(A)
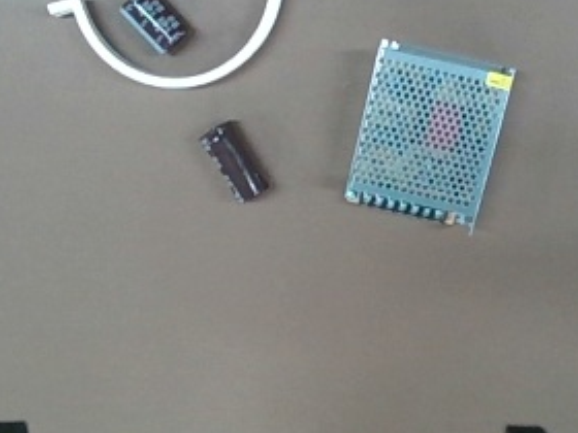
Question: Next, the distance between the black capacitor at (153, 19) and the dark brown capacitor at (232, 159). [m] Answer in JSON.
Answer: {"answer_m": 0.121}

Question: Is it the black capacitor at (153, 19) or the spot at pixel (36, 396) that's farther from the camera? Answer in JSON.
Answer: {"answer": "spot at pixel (36, 396)"}

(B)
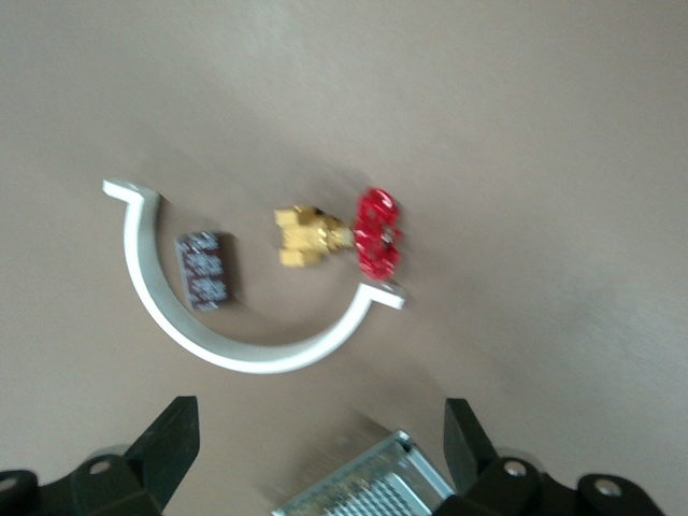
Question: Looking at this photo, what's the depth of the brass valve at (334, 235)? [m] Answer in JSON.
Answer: {"answer_m": 0.242}

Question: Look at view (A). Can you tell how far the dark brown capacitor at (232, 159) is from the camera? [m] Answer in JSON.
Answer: {"answer_m": 0.622}

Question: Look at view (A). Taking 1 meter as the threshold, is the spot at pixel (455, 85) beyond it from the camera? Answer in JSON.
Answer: {"answer": false}

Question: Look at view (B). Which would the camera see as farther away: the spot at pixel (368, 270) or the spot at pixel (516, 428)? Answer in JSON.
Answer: {"answer": "spot at pixel (516, 428)"}

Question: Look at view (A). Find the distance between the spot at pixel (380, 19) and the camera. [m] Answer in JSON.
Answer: {"answer_m": 0.608}

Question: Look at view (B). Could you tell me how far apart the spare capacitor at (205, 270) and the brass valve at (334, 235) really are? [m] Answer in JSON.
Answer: {"answer_m": 0.084}

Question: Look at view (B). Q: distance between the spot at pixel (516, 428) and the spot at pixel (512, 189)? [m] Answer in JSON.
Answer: {"answer_m": 0.161}

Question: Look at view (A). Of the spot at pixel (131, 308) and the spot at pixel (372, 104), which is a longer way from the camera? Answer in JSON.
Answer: {"answer": "spot at pixel (131, 308)"}

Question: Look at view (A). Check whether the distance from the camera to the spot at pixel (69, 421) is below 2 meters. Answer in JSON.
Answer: {"answer": true}

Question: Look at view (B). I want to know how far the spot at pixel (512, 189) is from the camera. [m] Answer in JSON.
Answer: {"answer_m": 0.248}

